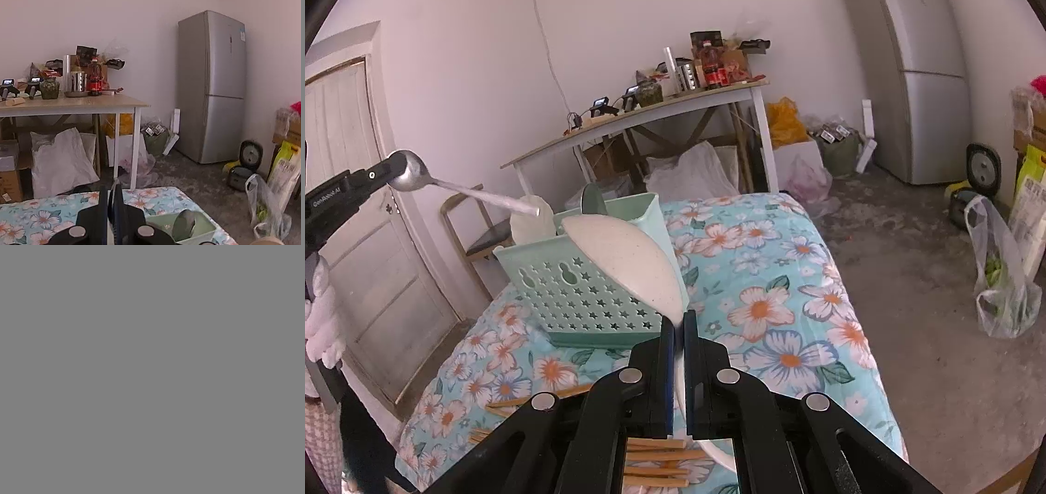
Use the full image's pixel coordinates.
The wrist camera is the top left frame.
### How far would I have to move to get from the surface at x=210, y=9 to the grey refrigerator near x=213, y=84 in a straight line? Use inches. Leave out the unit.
52.6

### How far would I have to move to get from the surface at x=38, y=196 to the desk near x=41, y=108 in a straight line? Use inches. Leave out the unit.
29.2

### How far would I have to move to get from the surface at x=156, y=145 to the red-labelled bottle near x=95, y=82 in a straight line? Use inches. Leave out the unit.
41.1

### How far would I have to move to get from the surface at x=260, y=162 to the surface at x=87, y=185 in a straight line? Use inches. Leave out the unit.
60.1

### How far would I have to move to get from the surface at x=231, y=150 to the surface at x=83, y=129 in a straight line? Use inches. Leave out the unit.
65.3

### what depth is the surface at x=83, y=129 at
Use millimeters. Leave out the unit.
1673

